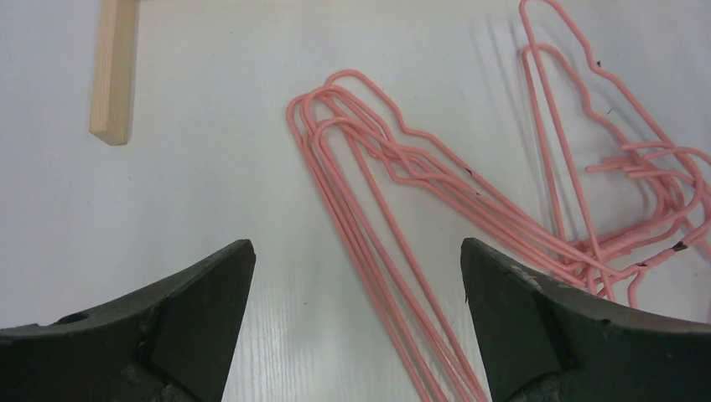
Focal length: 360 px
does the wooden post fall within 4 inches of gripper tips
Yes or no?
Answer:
No
